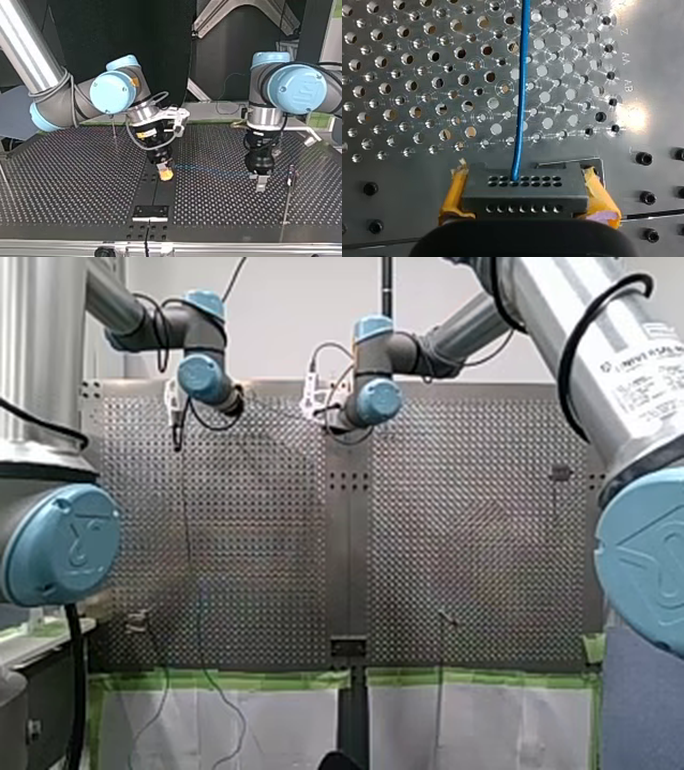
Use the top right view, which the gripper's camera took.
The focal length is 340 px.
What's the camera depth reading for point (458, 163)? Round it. About 27 centimeters from the camera.
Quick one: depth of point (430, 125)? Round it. Around 27 centimeters.
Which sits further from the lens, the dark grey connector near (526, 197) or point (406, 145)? That's point (406, 145).
